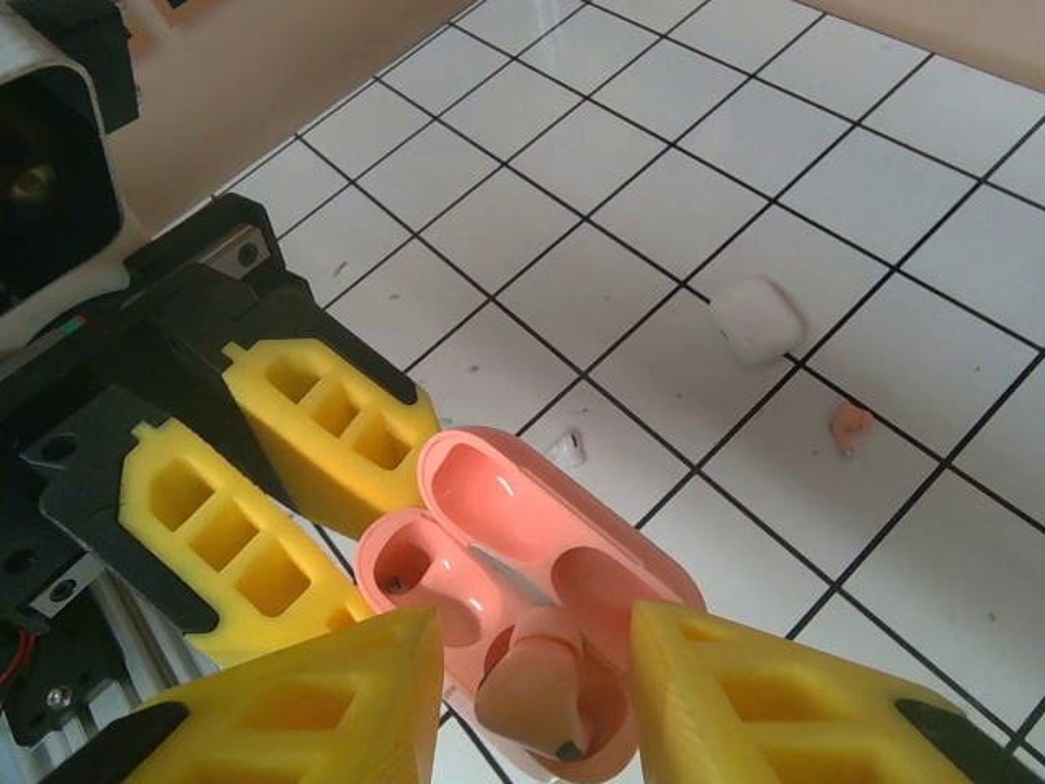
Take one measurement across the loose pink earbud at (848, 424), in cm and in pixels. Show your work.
Actual size ≈ 2.6 cm
Endpoints: (834, 443), (860, 409)
Size in the image = √((860 − 834)² + (443 − 409)²) = 43 px
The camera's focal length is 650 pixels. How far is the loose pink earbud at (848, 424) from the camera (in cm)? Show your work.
Depth = focal length × actual size ÷ size in the image = 650 × 2.6 ÷ 43 = 39.3 cm
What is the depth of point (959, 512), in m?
0.358
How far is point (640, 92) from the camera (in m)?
0.564
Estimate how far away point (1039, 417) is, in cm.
37.3
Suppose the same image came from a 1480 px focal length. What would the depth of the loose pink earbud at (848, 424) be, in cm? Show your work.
Depth = focal length × actual size ÷ size in the image = 1480 × 2.6 ÷ 43 = 89.5 cm
